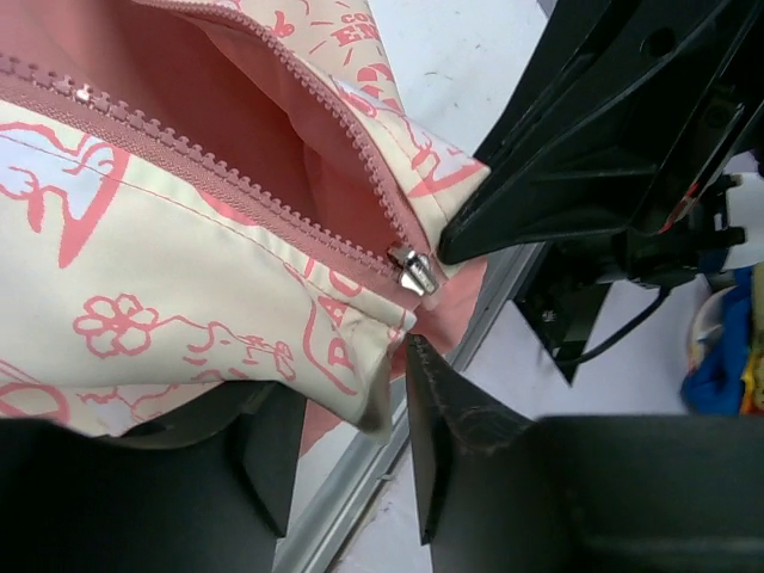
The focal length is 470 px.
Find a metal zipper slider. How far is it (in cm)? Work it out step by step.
Location: (414, 269)
Edge pixels: (404, 287), (421, 253)
Span in pixels = √((421 − 404)² + (287 − 253)²) = 38 px
Actual span ≈ 1.2 cm
Distance = focal length × actual span / span in pixels = 470 × 1.2 / 38 = 14.8 cm
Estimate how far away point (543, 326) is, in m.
0.452
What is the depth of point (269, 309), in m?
0.110
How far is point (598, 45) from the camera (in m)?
0.137
